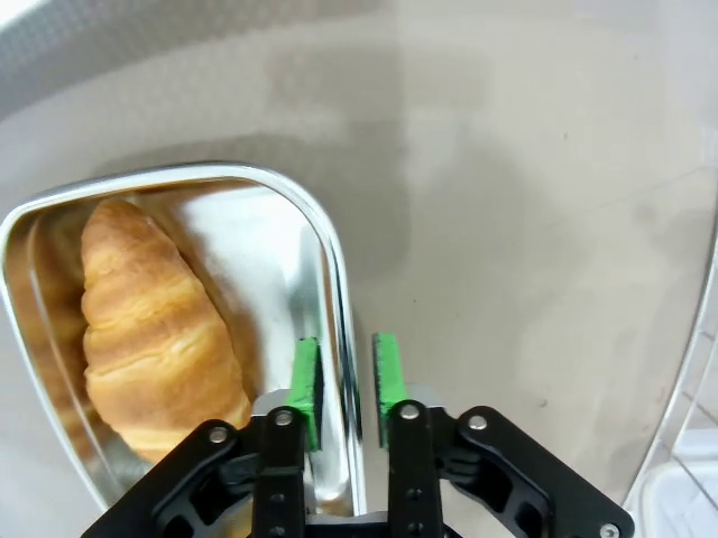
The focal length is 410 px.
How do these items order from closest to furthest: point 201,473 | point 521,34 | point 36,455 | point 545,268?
point 201,473 < point 521,34 < point 545,268 < point 36,455

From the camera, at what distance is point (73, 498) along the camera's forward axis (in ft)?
0.765

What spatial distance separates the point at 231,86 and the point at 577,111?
132mm

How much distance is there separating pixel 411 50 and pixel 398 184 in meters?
0.050

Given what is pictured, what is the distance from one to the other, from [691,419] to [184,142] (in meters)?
0.312

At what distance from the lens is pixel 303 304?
165mm

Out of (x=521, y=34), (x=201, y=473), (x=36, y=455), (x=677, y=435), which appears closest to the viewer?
(x=201, y=473)

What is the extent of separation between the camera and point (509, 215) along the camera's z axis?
5.89 inches

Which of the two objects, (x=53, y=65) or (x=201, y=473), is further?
(x=53, y=65)

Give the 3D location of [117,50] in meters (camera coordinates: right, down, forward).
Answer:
(-0.100, -0.094, 0.130)

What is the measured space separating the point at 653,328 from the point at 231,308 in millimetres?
200

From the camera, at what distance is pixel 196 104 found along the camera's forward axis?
0.139m

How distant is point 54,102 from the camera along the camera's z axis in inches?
5.38

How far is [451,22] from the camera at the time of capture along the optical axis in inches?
4.93

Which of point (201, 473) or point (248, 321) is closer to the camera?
point (201, 473)

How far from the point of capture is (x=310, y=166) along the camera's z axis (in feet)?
0.480

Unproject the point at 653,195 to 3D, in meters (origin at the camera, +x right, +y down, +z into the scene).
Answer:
(0.128, -0.036, 0.142)

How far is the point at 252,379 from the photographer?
0.177 m

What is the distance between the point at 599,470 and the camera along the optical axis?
0.643 feet

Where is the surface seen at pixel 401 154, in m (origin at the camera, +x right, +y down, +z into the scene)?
(0.015, -0.045, 0.144)

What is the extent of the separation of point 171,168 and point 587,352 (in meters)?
0.194

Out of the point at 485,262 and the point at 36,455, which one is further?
the point at 36,455

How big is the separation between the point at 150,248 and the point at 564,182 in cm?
15.9
